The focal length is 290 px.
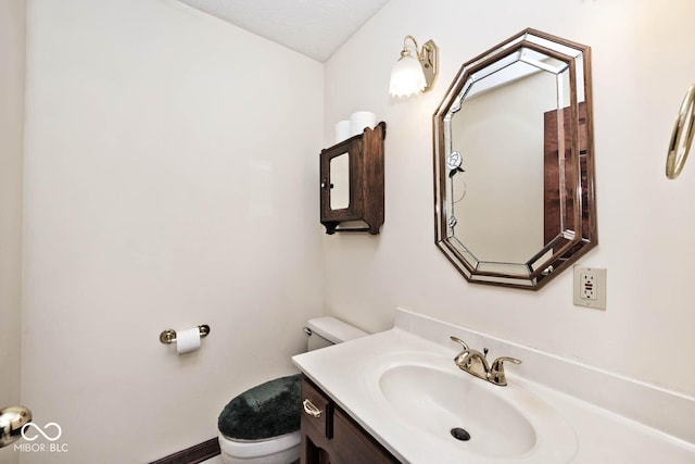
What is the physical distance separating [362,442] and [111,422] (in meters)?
1.22

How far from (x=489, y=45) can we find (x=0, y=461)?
2102 millimetres

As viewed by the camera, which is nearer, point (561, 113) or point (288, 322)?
point (561, 113)

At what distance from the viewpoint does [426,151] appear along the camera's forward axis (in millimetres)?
1185

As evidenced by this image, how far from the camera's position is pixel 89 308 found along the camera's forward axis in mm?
1194

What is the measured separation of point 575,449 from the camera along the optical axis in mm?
592

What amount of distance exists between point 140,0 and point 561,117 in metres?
1.78

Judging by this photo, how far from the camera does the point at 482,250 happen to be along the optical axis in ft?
3.30

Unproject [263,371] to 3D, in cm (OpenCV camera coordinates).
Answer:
(-48, 79, 163)

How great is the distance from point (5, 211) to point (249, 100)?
109 cm

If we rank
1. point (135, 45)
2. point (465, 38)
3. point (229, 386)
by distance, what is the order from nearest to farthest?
1. point (465, 38)
2. point (135, 45)
3. point (229, 386)

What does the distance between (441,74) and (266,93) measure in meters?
0.99

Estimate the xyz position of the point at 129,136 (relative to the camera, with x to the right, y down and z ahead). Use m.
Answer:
(-0.97, -0.42, 1.27)

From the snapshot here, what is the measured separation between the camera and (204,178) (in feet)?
4.75

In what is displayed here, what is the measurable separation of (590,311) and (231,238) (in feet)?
4.86

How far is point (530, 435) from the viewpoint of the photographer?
68 cm

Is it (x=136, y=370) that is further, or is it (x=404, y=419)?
(x=136, y=370)

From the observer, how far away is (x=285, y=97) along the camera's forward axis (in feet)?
5.60

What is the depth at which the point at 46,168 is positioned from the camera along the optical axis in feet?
3.66

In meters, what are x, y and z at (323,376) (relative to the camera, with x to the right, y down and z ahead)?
(-0.07, 0.44, 0.87)

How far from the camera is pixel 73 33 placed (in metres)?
1.16

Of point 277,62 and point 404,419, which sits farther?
point 277,62

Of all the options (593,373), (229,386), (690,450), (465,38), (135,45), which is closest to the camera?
(690,450)
